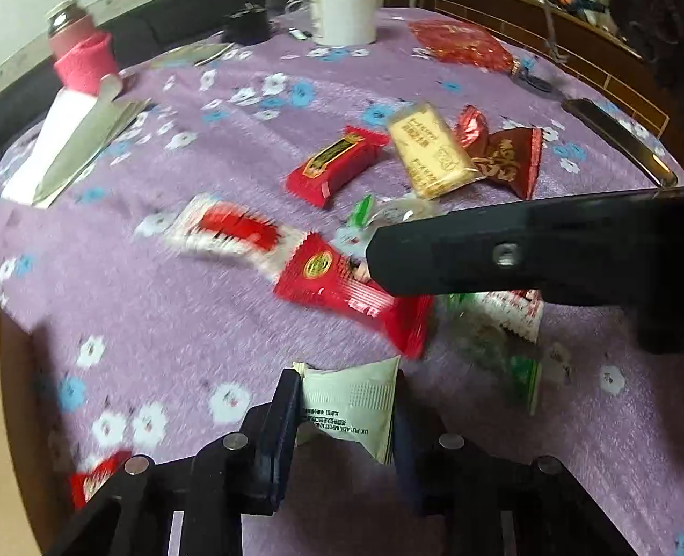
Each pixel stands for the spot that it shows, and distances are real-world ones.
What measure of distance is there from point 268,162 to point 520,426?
0.20m

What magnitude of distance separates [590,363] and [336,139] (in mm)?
209

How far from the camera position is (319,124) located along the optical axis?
230 mm

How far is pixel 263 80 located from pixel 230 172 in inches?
4.99

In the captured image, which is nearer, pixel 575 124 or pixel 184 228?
pixel 184 228

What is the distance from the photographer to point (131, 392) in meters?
0.12

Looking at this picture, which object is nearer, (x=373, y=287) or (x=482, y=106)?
(x=373, y=287)

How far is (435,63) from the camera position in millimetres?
315

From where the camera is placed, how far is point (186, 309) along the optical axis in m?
0.15

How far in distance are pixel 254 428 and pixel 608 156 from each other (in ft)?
1.17

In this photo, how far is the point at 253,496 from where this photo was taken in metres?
0.06

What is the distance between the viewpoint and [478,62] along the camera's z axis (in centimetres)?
31.5

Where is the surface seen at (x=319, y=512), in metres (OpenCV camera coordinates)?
(-0.008, 0.085, 0.099)

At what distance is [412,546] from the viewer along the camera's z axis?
0.293ft

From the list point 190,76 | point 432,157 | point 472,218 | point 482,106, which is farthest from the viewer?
point 190,76

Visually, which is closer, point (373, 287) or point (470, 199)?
point (373, 287)

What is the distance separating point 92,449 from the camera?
0.347ft

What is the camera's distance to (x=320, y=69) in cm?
29.7

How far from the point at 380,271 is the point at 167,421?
0.11 meters

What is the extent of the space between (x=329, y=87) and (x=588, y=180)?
0.734 feet

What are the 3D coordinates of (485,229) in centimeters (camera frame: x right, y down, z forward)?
(2.8, -1.0, 6.0)

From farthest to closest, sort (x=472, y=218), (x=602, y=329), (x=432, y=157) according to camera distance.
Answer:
(x=432, y=157) → (x=602, y=329) → (x=472, y=218)

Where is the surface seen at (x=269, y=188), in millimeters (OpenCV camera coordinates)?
(-43, -54, 191)
